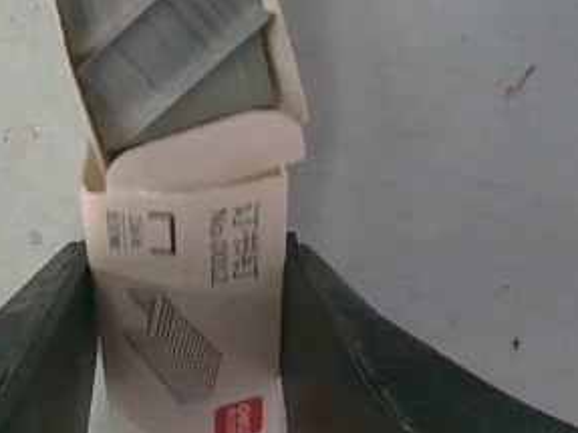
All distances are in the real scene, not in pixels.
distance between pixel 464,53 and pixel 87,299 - 3 in
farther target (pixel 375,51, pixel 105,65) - pixel 375,51
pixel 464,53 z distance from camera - 6 in
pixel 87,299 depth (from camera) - 5 in
